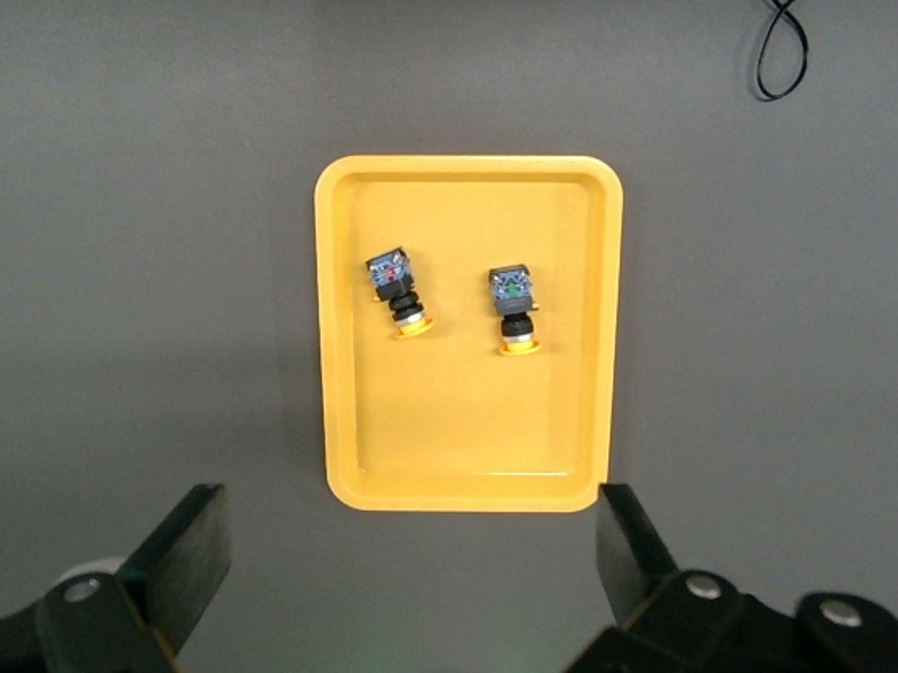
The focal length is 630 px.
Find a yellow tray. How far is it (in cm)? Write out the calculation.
Position in the image: (440, 421)
Edge pixels: (469, 156), (469, 509)
Span in the image = 509 - 156 = 353 px
True span ≈ 33.4 cm
Distance from the camera = focal length * true span / span in the image = 630 * 33.4 / 353 = 59.6 cm
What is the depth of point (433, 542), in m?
0.64
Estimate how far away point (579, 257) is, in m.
0.58
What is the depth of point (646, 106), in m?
0.55
